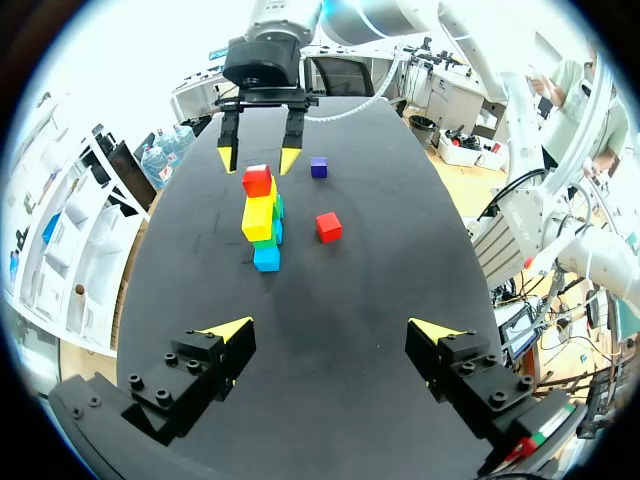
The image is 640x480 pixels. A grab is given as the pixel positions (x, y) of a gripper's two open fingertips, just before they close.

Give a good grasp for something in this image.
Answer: [[232, 202], [284, 201]]

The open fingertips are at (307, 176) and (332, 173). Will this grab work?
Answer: Yes

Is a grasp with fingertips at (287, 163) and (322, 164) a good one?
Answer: No

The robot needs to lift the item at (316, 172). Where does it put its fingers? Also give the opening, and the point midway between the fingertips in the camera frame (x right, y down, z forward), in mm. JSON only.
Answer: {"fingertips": [[307, 171], [332, 170]], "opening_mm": 50, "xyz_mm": [-20, -148, 405]}

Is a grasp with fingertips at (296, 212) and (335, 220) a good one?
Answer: No

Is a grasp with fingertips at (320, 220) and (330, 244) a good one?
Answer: Yes

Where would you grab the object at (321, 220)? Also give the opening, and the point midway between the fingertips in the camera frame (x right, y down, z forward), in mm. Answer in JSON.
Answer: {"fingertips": [[312, 237], [343, 225]], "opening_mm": 53, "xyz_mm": [-2, -21, 327]}

